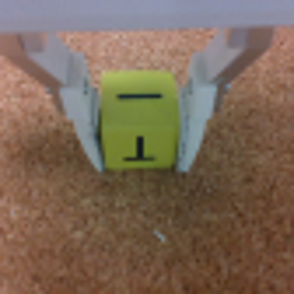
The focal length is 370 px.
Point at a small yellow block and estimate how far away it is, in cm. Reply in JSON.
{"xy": [141, 120], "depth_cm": 16.9}
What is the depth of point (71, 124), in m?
0.199
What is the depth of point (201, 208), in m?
0.176
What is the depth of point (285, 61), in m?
0.234
